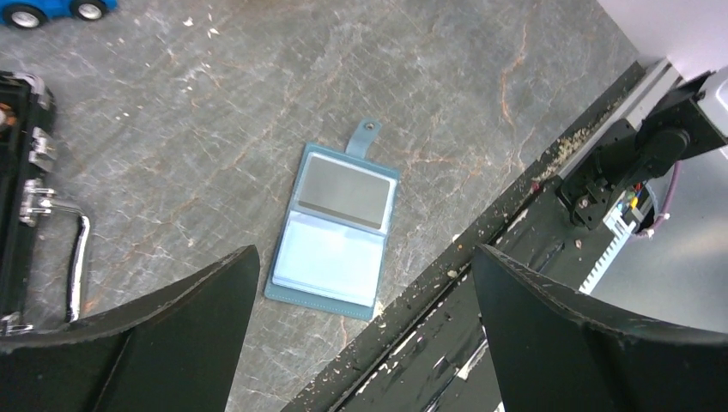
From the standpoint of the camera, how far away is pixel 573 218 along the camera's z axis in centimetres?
46.2

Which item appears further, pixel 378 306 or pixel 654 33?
pixel 654 33

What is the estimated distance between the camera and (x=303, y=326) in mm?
333

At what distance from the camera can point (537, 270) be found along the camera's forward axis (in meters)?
0.432

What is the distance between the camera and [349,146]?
0.390 meters

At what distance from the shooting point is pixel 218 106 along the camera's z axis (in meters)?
0.361

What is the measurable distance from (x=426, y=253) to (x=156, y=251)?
253 millimetres

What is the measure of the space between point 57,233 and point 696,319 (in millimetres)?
725

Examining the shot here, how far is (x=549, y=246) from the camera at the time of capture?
44.5 cm

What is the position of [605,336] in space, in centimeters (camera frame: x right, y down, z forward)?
(4.2, 2.3, 6.6)

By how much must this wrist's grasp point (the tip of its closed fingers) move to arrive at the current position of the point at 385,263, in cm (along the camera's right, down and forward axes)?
(1.7, 3.7, 22.6)

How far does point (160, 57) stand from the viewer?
0.355 m

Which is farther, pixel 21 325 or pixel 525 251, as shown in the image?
pixel 525 251

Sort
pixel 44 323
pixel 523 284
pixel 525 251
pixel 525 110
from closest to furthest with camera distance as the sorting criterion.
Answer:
pixel 523 284, pixel 44 323, pixel 525 251, pixel 525 110

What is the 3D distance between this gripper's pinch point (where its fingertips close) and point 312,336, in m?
0.215

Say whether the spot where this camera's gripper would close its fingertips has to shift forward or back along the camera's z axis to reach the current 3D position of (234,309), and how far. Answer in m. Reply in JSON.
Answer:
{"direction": "back", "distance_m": 0.029}

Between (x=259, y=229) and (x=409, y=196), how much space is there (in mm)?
161

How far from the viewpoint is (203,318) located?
0.321 feet

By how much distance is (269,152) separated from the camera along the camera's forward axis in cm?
36.6

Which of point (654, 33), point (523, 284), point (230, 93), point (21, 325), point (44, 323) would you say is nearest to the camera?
point (523, 284)

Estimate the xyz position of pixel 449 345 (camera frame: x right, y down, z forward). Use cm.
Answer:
(8.0, 13.8, 37.2)

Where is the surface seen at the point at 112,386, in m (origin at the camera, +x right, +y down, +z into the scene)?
(-0.045, 0.031, 0.064)

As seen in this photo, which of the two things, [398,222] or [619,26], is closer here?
[398,222]

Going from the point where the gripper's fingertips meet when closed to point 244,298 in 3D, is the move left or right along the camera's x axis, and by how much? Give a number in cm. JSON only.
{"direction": "left", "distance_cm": 4.2}

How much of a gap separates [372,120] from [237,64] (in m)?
0.151

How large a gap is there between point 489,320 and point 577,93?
0.530 metres

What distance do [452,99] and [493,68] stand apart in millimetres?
91
